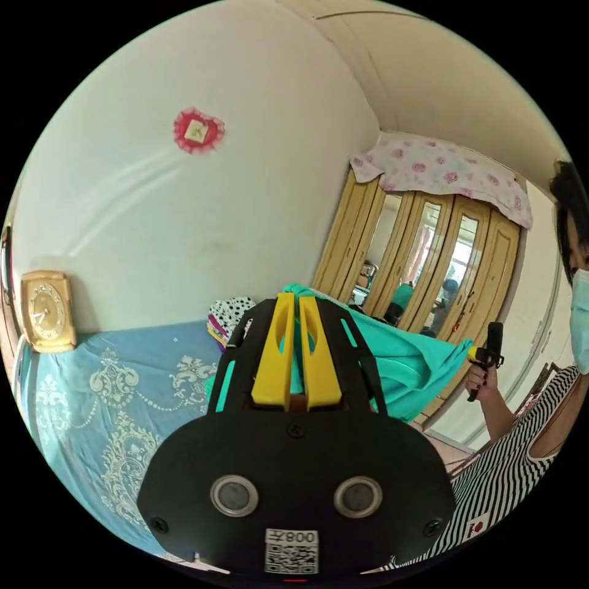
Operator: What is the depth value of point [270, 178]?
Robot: around 37.9 inches
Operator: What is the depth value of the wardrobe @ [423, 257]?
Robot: around 47.4 inches
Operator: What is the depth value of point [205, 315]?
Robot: around 41.2 inches
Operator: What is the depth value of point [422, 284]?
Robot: around 48.1 inches
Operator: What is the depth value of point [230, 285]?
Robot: around 43.9 inches
